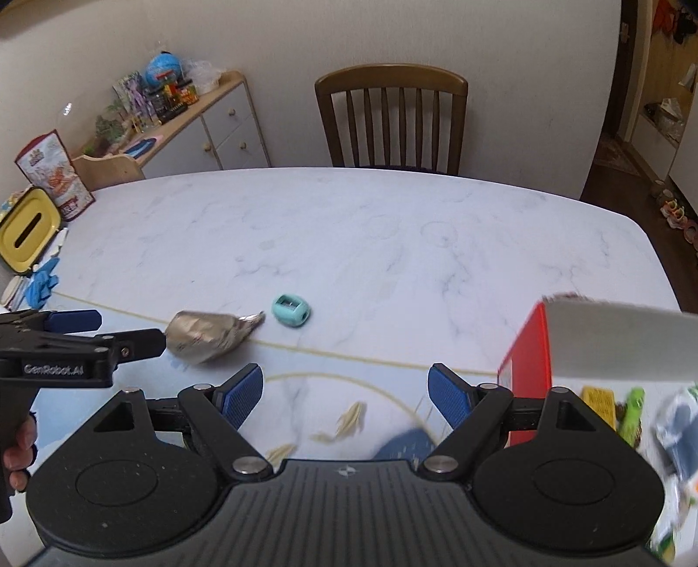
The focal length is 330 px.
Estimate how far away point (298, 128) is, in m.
1.109
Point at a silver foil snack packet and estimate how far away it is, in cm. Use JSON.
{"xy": [200, 337], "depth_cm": 25.9}
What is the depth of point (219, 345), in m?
0.265
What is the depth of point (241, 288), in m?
0.364
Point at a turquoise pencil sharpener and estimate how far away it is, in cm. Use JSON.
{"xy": [292, 312], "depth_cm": 31.0}
